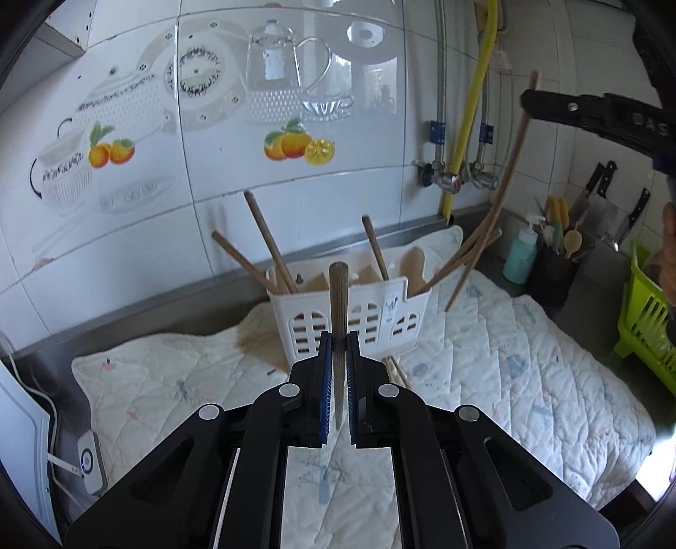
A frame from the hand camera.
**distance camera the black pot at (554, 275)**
41.6cm.

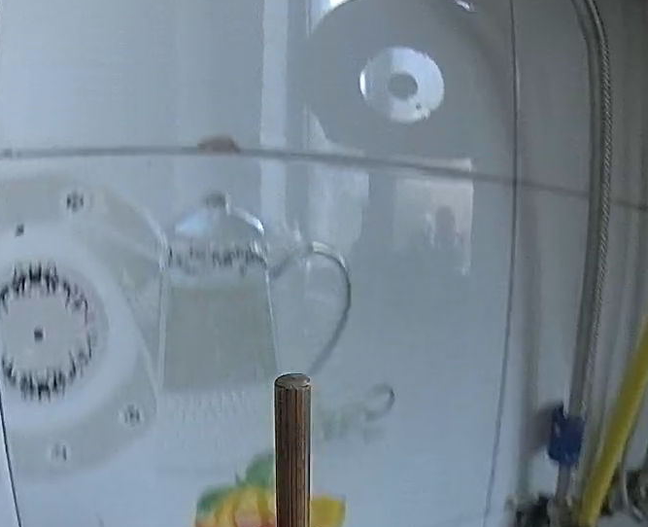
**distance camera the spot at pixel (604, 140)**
37.0cm.

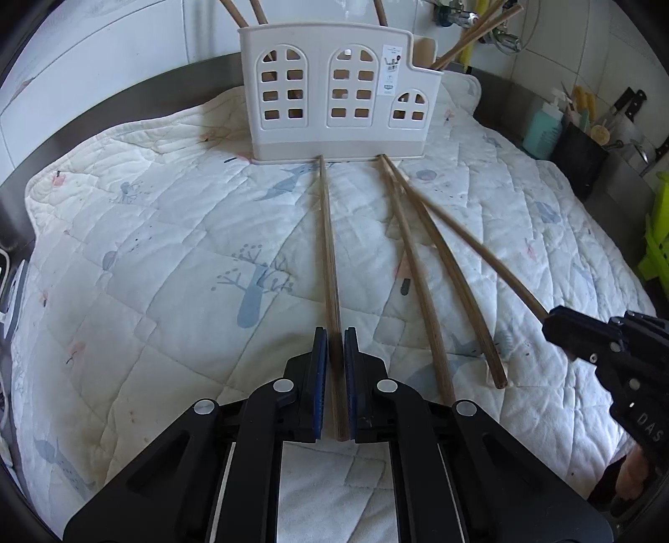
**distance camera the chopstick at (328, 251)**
16.7cm.

